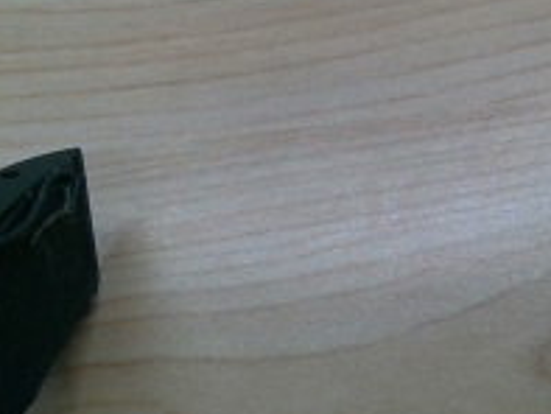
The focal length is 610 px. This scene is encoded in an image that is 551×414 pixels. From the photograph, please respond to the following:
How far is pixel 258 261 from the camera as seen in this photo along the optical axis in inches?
4.01

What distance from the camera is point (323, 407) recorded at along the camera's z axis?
9.3 cm

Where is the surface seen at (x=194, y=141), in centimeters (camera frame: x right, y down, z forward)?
(-1.4, -1.2, 11.1)

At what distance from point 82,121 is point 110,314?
0.037 m

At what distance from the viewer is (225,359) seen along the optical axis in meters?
0.097

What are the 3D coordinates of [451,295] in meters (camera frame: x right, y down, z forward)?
(0.028, 0.014, 0.097)

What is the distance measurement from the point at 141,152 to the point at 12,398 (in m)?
0.050

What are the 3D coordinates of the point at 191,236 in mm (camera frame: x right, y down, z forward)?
(-14, 5, 104)

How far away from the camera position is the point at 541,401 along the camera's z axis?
0.296ft

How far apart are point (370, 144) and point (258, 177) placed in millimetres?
21

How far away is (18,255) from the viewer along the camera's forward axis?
0.072 meters

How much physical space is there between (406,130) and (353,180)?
14mm

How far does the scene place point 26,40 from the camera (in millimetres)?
122

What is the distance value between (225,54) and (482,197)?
5.5 centimetres

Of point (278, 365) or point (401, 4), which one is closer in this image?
point (278, 365)

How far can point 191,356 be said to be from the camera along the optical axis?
97 mm

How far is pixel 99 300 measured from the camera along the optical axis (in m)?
0.102

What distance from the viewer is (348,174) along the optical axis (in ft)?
0.347

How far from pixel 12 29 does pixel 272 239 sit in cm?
6.9

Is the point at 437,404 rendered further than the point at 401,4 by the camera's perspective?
No

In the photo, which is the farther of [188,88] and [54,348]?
[188,88]
